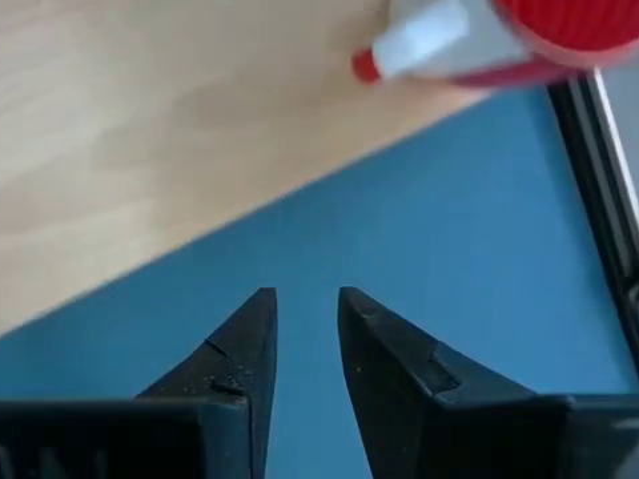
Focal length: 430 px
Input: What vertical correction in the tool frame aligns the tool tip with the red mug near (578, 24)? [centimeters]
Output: 8 cm up
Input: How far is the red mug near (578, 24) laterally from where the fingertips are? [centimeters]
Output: 10 cm to the right
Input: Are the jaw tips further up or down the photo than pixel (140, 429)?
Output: up
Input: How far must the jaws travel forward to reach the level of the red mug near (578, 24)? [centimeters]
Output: 8 cm
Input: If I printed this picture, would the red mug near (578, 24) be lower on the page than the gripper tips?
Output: no
